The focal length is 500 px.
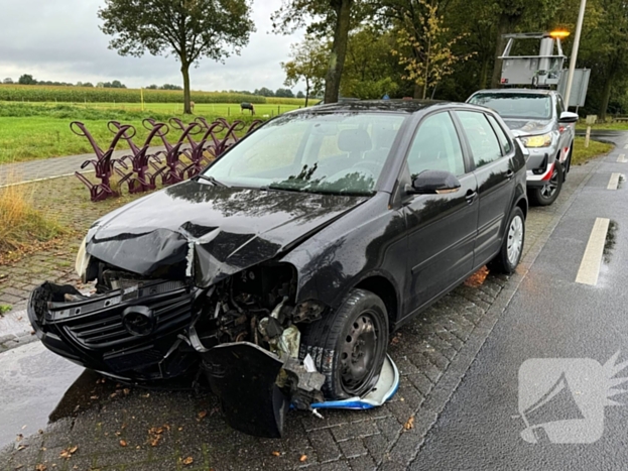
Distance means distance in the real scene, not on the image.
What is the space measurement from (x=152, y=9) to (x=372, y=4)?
16.5 metres

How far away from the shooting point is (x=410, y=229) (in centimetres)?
330

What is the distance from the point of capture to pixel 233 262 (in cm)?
252

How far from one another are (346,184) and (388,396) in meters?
1.39

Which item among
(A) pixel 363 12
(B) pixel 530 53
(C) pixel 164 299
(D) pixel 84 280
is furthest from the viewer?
(B) pixel 530 53

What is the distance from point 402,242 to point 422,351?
0.99 meters

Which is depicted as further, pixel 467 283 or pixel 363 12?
pixel 363 12

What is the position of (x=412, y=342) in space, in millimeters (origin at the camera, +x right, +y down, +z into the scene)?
(759, 820, 3859)

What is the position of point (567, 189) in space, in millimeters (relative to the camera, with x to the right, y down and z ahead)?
(5367, -983, 10602)

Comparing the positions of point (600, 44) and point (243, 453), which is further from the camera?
point (600, 44)

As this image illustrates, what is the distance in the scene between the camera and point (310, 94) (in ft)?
122

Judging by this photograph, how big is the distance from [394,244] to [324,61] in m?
31.4

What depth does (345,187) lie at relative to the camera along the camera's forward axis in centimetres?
335

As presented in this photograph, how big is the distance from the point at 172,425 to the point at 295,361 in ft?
2.97

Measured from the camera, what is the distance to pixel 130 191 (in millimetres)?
9072

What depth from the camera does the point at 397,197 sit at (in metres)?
3.25

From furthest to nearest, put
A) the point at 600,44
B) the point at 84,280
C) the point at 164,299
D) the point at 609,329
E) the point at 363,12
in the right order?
the point at 600,44
the point at 363,12
the point at 609,329
the point at 84,280
the point at 164,299

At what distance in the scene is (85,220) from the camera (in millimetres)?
7310

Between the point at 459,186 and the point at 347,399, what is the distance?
1533mm

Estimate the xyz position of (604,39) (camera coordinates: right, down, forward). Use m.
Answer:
(21.92, -14.76, 37.68)

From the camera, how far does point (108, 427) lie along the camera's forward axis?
2.88 m

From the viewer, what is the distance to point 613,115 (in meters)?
63.5

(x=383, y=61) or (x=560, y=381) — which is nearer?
(x=560, y=381)
